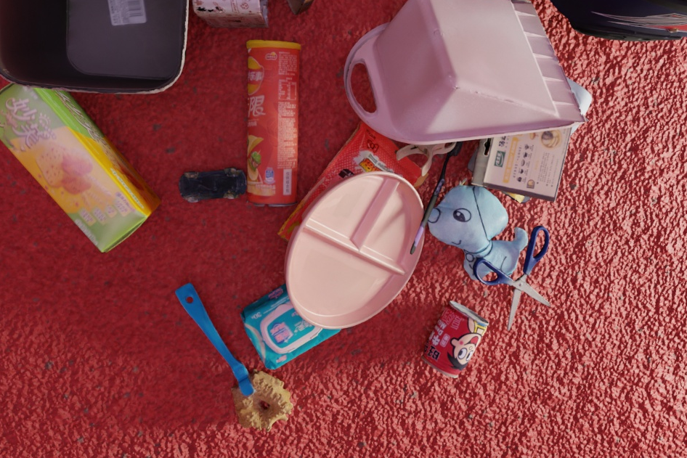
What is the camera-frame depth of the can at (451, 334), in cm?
97.2
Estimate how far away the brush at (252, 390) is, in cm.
93.4
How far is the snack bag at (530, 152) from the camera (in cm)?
96.2
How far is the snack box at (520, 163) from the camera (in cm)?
91.5
